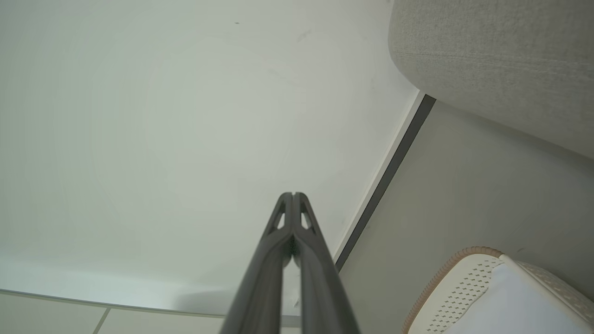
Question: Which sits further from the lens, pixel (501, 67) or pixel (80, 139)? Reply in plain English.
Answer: Comparing pixel (501, 67) and pixel (80, 139), the more distant object is pixel (80, 139).

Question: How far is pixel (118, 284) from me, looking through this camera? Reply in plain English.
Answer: The estimated depth of pixel (118, 284) from the camera is 974 millimeters.

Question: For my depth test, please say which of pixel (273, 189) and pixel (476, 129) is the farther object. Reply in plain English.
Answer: Between pixel (476, 129) and pixel (273, 189), the one that lies farther from the camera is pixel (273, 189).

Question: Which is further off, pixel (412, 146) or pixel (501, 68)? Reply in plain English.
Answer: Checking pixel (412, 146) against pixel (501, 68), the farther from the camera turns out to be pixel (412, 146).

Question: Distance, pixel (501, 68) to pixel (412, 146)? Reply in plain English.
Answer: The segment joining pixel (501, 68) and pixel (412, 146) has a length of 586 millimeters.

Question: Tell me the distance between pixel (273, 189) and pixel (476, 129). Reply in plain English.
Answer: The real-world distance between pixel (273, 189) and pixel (476, 129) is approximately 591 millimeters.

